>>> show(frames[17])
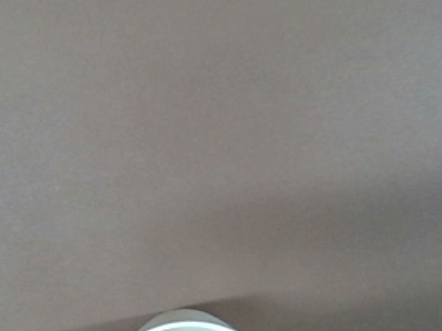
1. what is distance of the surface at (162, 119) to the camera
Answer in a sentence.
From the viewpoint of this photo, the surface at (162, 119) is 30.3 cm away.
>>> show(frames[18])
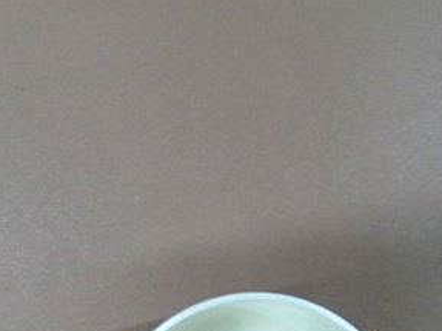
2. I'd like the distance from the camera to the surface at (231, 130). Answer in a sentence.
From the lens, the surface at (231, 130) is about 23.5 cm away.
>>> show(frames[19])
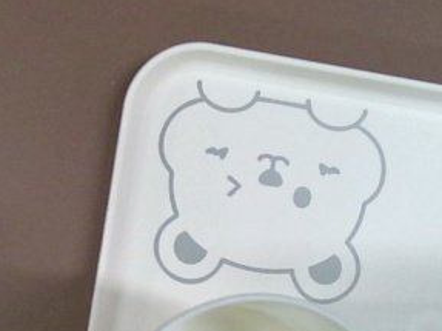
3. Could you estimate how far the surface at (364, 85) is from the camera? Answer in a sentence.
The surface at (364, 85) has a depth from the camera of 28.1 cm.
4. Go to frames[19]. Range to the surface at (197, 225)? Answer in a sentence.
The image puts the surface at (197, 225) at a depth of 26.6 cm.
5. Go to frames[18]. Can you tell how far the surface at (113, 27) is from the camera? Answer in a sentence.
Measured from the camera, the surface at (113, 27) is 23.9 cm away.
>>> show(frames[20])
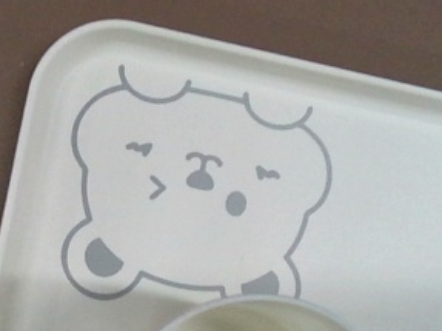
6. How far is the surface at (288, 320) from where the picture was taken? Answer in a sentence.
The camera's distance to the surface at (288, 320) comes out to 21.3 cm.
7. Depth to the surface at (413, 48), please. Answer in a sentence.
The surface at (413, 48) lies at roughly 26.4 cm from the camera.
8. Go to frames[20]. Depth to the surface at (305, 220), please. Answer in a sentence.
Looking through the camera, the surface at (305, 220) is about 24.1 cm away.
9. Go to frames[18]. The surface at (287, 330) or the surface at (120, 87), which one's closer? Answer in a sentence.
Between the surface at (120, 87) and the surface at (287, 330), the one that comes first in depth is the surface at (287, 330).
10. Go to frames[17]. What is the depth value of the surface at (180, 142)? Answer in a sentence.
Measured from the camera, the surface at (180, 142) is 30.4 cm away.
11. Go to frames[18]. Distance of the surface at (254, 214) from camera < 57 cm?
Yes.
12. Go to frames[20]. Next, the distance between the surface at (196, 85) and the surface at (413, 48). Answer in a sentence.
In the real scene, the surface at (196, 85) and the surface at (413, 48) are separated by 9.4 cm, point to point.
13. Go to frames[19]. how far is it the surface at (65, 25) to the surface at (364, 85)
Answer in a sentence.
Between the surface at (65, 25) and the surface at (364, 85), the distance is 13.7 cm.
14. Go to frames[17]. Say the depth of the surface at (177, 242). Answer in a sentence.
The range from the camera to the surface at (177, 242) is 30.0 cm.
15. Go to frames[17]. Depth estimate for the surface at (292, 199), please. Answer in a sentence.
The surface at (292, 199) is at a depth of 30.7 cm.
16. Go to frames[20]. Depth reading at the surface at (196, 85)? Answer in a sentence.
From the lens, the surface at (196, 85) is about 24.0 cm away.
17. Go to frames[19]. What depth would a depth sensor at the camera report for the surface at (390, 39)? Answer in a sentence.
Measured from the camera, the surface at (390, 39) is 29.2 cm away.
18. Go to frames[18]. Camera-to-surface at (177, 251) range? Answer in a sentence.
As far as I can tell, the surface at (177, 251) is 22.7 cm from the camera.
